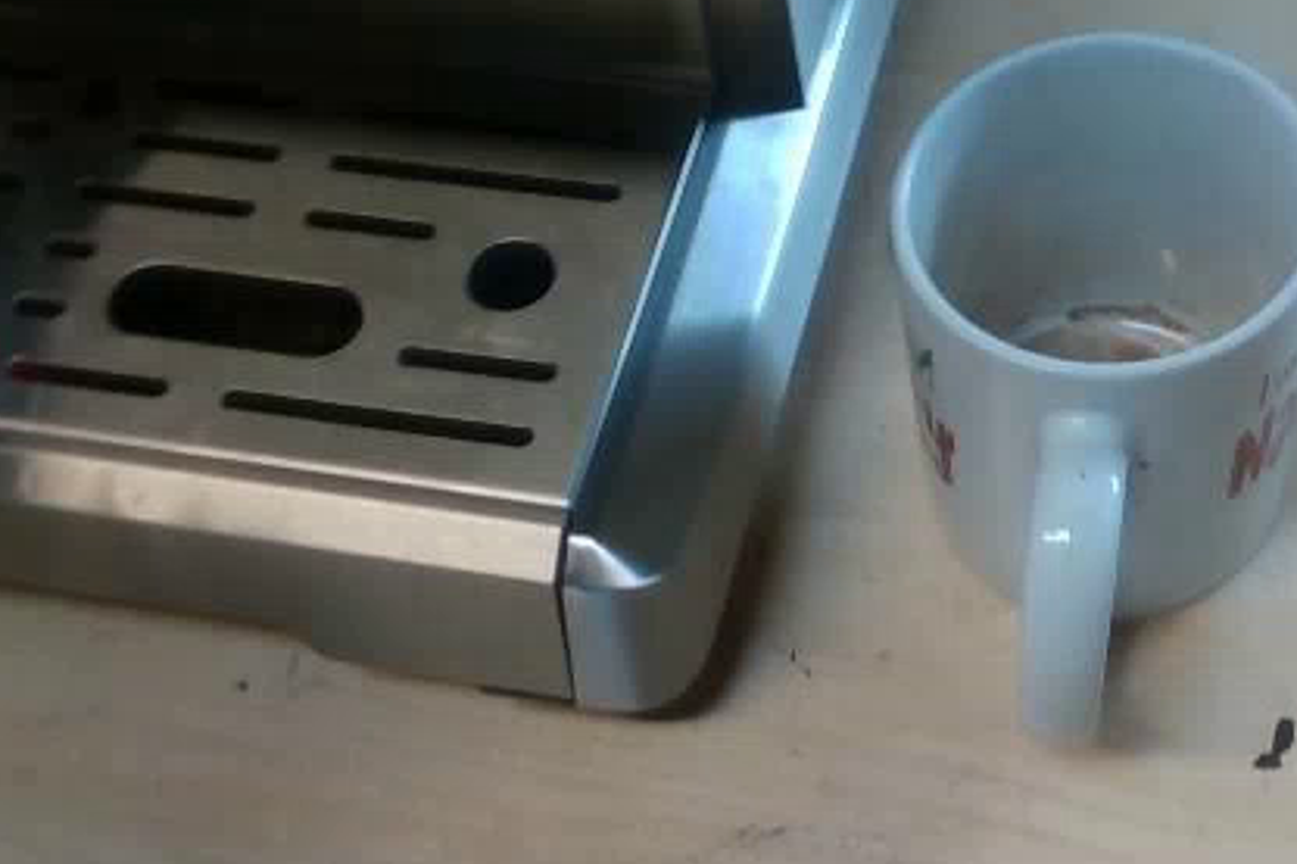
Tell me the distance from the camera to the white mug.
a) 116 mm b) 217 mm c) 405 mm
c
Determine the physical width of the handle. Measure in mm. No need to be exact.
15 mm.
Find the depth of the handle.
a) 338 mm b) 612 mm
a
